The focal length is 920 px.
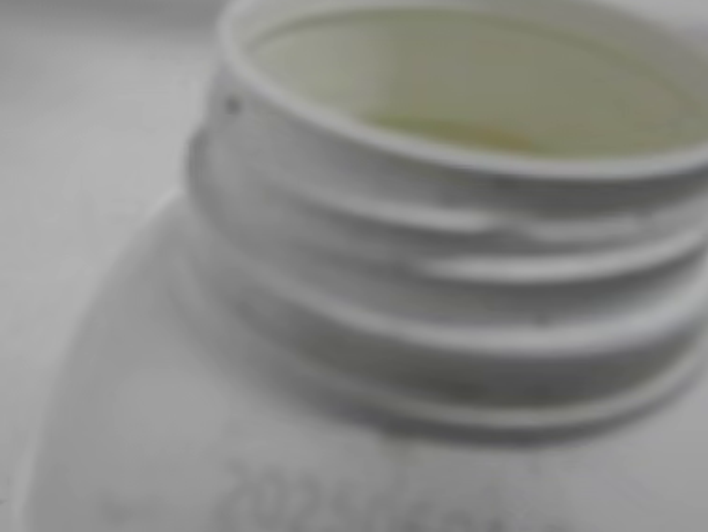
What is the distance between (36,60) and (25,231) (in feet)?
0.33

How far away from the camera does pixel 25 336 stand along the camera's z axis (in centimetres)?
21.5

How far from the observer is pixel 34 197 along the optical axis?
0.845 ft

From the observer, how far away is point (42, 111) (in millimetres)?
294

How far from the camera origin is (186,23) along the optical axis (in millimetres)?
359

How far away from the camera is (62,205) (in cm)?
25.7

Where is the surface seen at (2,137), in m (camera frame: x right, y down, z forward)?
(-0.107, -0.039, 0.280)

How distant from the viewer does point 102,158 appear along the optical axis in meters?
0.28

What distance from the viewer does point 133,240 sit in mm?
244

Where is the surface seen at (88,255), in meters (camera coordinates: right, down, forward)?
(-0.069, -0.003, 0.241)

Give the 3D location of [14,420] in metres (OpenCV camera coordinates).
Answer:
(-0.071, 0.032, 0.195)

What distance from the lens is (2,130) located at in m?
0.28

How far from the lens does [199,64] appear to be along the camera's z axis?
1.090 ft

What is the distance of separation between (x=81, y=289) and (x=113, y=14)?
0.547 feet
